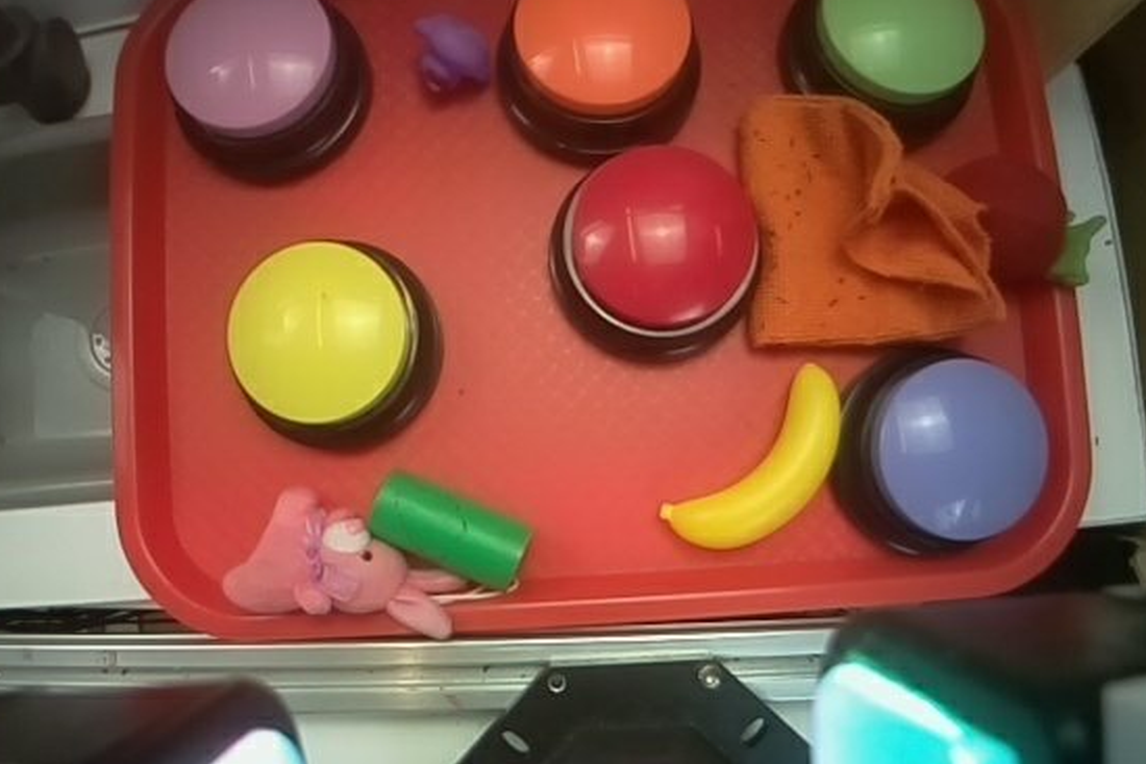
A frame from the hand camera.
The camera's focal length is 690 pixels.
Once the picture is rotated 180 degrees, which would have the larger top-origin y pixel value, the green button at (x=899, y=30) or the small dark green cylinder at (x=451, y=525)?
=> The green button
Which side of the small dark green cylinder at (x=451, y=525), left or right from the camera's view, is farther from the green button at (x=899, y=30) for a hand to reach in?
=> Left
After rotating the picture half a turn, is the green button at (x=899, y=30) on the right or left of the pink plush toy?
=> Left
